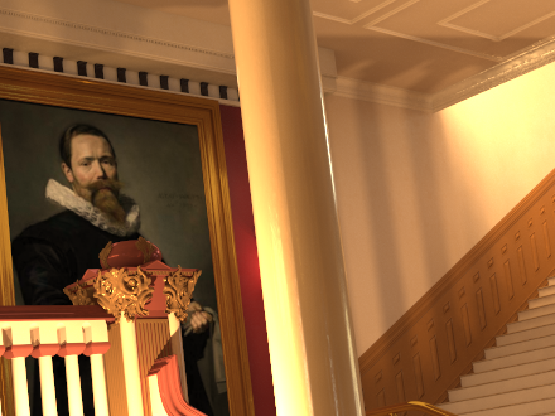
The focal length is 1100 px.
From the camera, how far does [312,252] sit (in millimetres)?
4361

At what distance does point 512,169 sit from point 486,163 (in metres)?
0.54

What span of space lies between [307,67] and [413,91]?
8.68 m

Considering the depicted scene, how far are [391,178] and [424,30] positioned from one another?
1958mm

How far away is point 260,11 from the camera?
15.1 ft

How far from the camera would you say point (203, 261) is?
10.2 m

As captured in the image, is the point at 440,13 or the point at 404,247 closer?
the point at 440,13

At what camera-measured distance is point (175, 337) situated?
17.6ft

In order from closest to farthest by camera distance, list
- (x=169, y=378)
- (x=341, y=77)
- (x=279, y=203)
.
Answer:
1. (x=279, y=203)
2. (x=169, y=378)
3. (x=341, y=77)

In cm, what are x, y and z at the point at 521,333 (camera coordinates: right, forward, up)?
(294, 1276, -149)

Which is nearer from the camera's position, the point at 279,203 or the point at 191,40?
the point at 279,203

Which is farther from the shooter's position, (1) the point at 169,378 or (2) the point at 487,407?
(2) the point at 487,407

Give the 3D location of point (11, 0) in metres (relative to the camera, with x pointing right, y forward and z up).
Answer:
(-2.11, 9.24, 1.64)

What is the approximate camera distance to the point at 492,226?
13.6 metres

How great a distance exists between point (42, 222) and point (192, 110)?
199 cm

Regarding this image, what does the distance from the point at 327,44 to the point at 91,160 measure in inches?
116

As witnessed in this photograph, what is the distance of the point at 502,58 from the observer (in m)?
12.4

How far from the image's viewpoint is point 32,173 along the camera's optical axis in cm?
936

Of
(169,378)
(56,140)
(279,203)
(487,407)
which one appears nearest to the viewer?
(279,203)

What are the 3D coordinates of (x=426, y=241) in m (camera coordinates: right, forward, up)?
(1.77, 12.72, -0.39)

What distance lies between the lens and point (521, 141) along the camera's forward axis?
47.4 ft

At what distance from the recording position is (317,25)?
10905mm

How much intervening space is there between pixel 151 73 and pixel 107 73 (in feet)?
1.52
